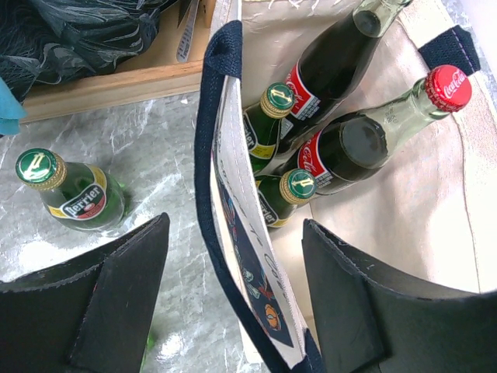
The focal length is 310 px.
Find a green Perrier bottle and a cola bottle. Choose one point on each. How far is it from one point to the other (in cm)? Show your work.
Green Perrier bottle: pixel (283, 192), depth ≈ 24.5 cm
Cola bottle: pixel (330, 69), depth ≈ 25.9 cm
Gap across the image ≈ 11.3 cm
Depth gap = 25.9 − 24.5 = 1.4 cm
Total distance = √(gap across the image² + depth gap²) = √(11.3² + 1.4²) = 11.4 cm
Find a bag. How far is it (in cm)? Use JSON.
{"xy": [404, 205], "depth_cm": 28.4}
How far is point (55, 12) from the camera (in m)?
0.213
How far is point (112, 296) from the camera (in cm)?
8.9
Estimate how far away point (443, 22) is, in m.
0.217
